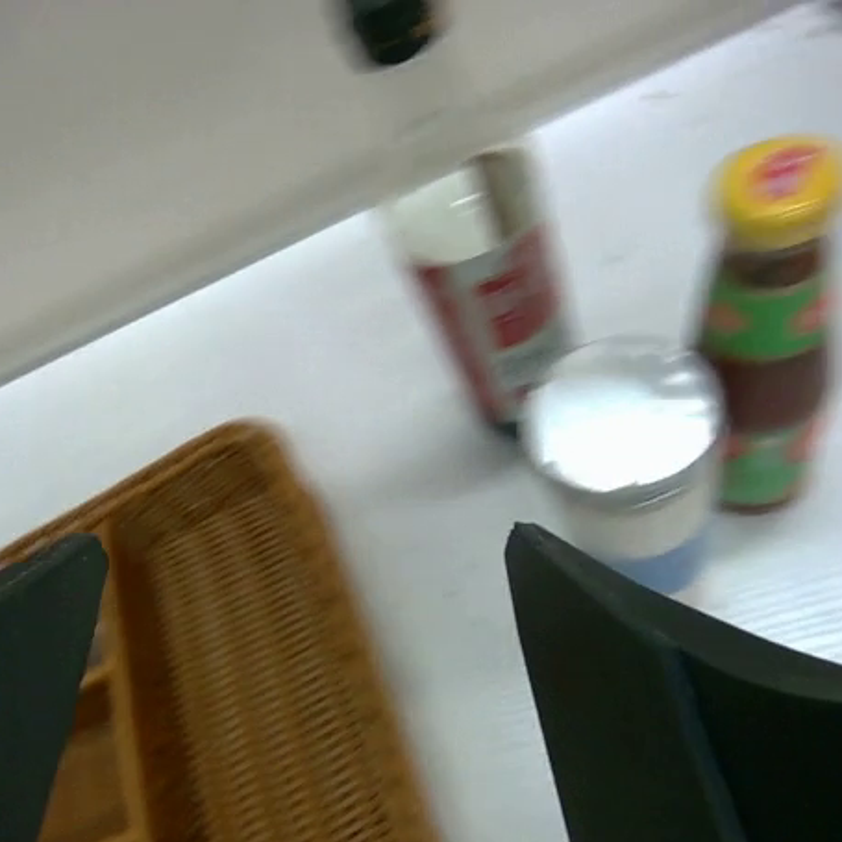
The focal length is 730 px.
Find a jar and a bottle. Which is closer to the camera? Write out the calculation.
Jar: pixel (622, 426), depth ≈ 23.2 cm
Bottle: pixel (781, 189), depth ≈ 20.8 cm
Compare the depths: 20.8 < 23.2
Answer: bottle
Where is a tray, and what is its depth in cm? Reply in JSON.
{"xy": [247, 748], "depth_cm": 37.5}
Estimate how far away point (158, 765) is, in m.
0.374
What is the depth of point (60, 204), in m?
0.530
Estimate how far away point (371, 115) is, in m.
0.520
